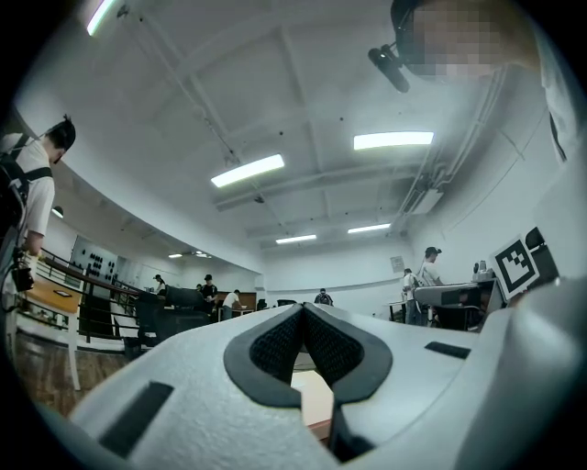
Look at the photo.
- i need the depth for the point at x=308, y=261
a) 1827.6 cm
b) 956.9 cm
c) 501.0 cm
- c) 501.0 cm
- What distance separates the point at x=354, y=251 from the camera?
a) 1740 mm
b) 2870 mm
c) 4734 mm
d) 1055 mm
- c) 4734 mm
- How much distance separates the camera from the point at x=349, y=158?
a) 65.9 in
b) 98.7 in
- b) 98.7 in
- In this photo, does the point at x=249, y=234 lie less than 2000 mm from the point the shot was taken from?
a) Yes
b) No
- b) No
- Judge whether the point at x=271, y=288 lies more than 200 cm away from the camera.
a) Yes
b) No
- a) Yes
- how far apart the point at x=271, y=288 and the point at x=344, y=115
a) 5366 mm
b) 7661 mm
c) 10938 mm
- a) 5366 mm
